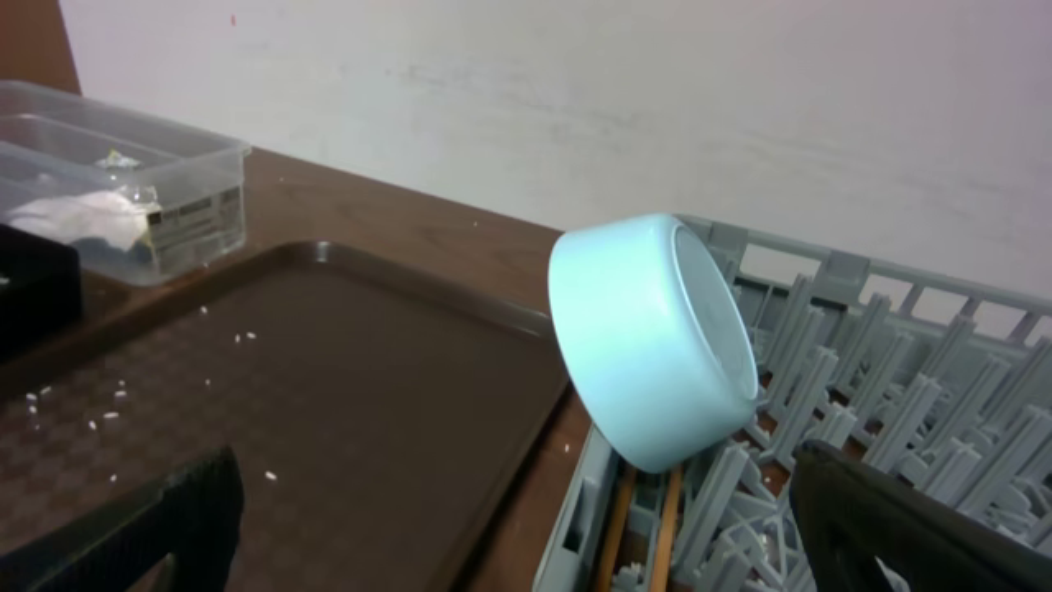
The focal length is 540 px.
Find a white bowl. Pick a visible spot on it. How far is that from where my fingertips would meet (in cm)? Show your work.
Where the fingertips would meet: at (519, 489), depth ≈ 9.5 cm
White bowl: at (651, 336), depth ≈ 19.8 cm
Ahead = object depth - fingertip depth = 19.8 - 9.5 = 10.3 cm
Right of the fingertips ≈ 4.9 cm
Down from the fingertips ≈ -1.9 cm
Distance = √(ahead² + right² + down²) = √(10.3² + 4.9² + (-1.9)²) = 11.6 cm
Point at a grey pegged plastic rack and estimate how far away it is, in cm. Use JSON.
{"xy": [922, 393], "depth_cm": 28.9}
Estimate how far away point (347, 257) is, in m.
0.497
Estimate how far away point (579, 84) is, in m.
0.571
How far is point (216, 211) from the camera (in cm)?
45.7
